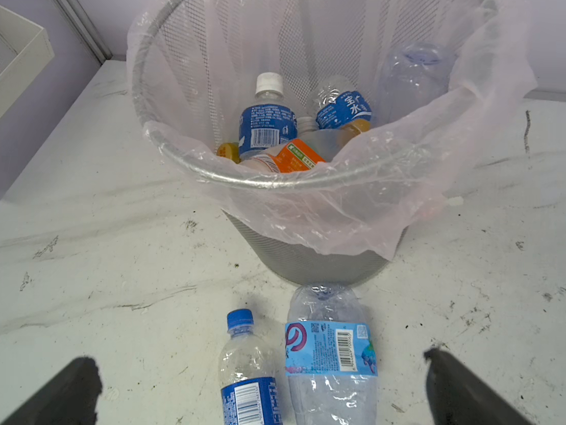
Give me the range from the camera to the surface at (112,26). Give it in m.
0.711 m.
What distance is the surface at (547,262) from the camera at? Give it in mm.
417 mm.
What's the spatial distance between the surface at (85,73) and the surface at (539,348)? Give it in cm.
93.6 cm.
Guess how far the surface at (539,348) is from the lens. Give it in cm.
38.4 cm.
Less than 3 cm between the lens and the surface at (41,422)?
Nope.
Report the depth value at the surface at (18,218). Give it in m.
0.585 m.
